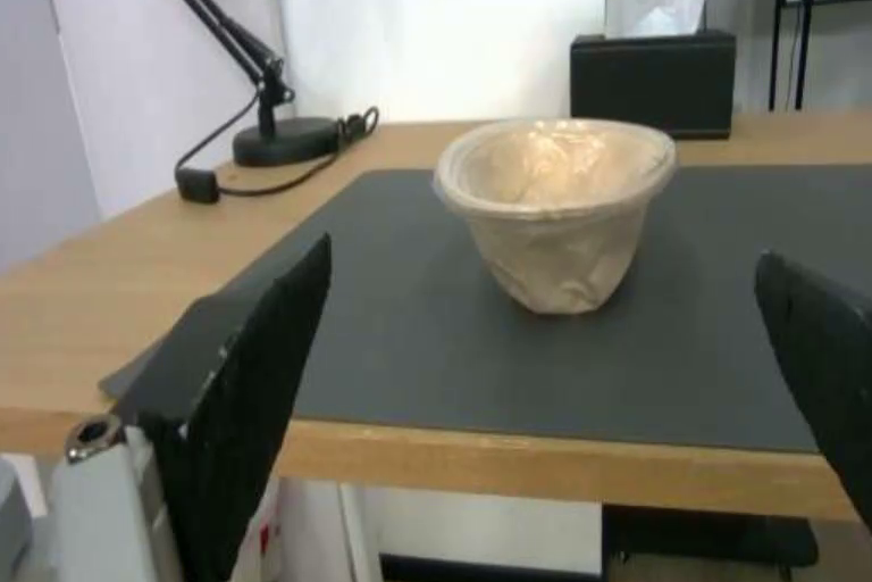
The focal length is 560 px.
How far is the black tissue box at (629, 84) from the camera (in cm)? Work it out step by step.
Real size ≈ 19.4 cm
Edges: (570, 84), (732, 84)
Size in pixels = 732 - 570 = 162 px
Depth = focal length * real size / size in pixels = 560 * 19.4 / 162 = 67.1 cm
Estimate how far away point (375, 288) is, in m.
0.40
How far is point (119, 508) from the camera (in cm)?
6.7
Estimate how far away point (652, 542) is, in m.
1.26
